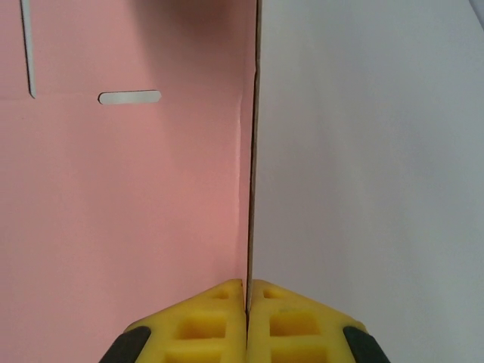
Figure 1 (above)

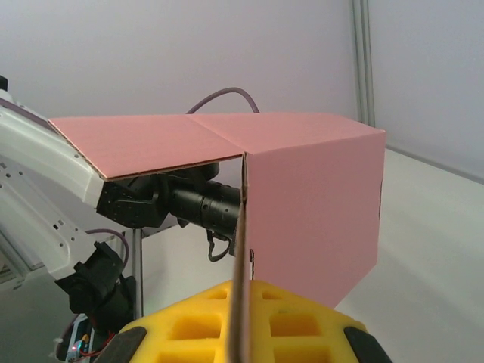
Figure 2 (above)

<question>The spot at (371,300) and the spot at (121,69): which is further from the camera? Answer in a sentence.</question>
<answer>It would be the spot at (121,69).</answer>
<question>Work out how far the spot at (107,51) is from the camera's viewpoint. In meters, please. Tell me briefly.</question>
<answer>Roughly 0.614 metres.</answer>
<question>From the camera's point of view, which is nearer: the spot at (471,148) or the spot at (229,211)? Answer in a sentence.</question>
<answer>The spot at (229,211) is nearer the lens.</answer>
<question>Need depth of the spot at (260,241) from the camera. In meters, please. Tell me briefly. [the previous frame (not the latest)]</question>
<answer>Approximately 0.269 metres.</answer>
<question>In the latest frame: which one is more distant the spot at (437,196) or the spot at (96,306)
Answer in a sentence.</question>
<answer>That's the spot at (437,196).</answer>
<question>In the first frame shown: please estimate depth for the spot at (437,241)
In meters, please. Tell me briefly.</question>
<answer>Looks like 0.310 metres.</answer>
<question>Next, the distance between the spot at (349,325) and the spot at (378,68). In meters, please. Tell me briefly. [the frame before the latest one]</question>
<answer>0.379 metres or so.</answer>
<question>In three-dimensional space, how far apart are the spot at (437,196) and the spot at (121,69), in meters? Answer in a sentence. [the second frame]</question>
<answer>I'd say 0.700 metres.</answer>
